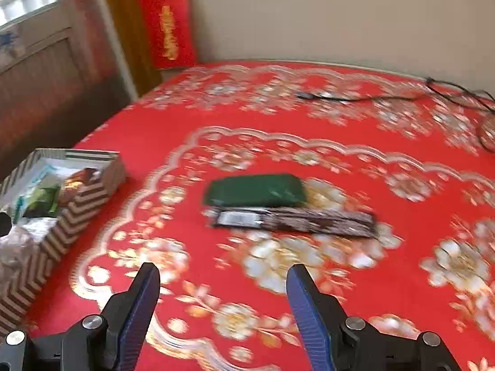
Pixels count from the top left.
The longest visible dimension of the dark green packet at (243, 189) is 9.3cm.
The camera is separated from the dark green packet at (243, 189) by 25.7cm.
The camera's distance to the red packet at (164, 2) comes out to 56.8cm.
